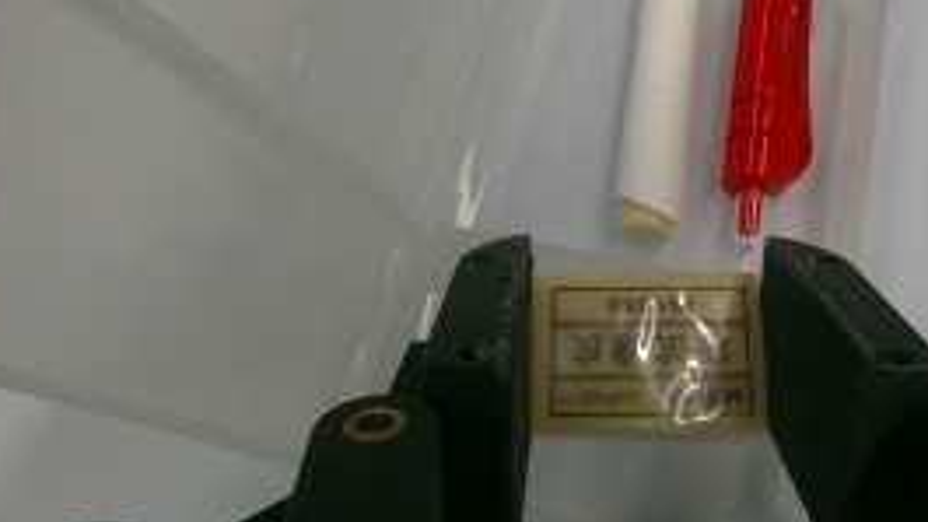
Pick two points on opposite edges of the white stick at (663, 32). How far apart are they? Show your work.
Actual size ~ 1.1 cm
Opposite edges: (637, 31), (693, 35)
Size in the image = sqrt((693 - 637)**2 + (35 - 31)**2) = 56 px
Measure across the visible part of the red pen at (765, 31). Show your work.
Actual size ~ 1.4 cm
Opposite edges: (740, 29), (806, 36)
Size in the image = sqrt((806 - 740)**2 + (36 - 29)**2) = 66 px
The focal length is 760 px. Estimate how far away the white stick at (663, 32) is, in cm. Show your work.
Distance = focal length * actual size / size in the image = 760 * 1.1 / 56 = 14.9 cm
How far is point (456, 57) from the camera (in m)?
0.17
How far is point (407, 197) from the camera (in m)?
0.16
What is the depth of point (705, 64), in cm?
16.3
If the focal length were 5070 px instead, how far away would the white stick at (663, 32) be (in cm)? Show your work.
Distance = focal length * actual size / size in the image = 5070 * 1.1 / 56 = 99.6 cm
